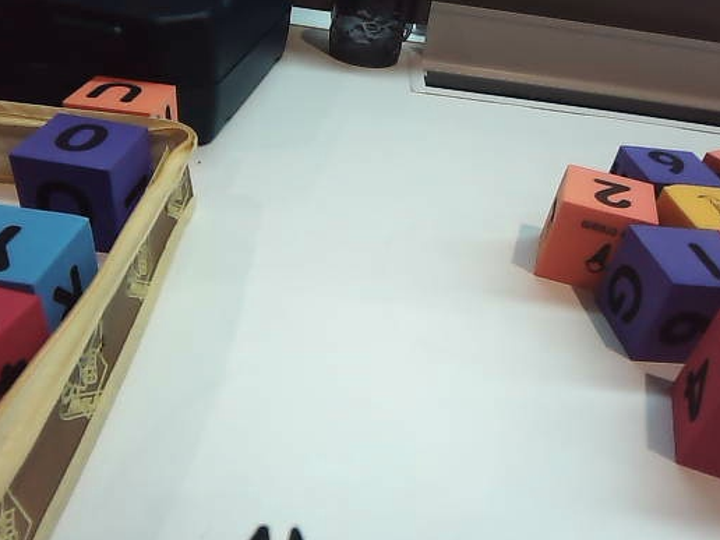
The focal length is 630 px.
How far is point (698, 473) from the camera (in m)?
0.27
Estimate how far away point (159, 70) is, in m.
0.41
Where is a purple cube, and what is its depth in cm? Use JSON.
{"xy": [671, 276], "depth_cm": 29.8}
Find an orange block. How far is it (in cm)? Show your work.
Position in the image: (597, 203)
Edges: (583, 286), (613, 174)
Size in pixels = √((613 - 583)² + (286 - 174)²) = 116 px
Actual size ≈ 6.8 cm
Distance = focal length × actual size / size in pixels = 630 × 6.8 / 116 = 36.9 cm
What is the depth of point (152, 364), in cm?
28.4
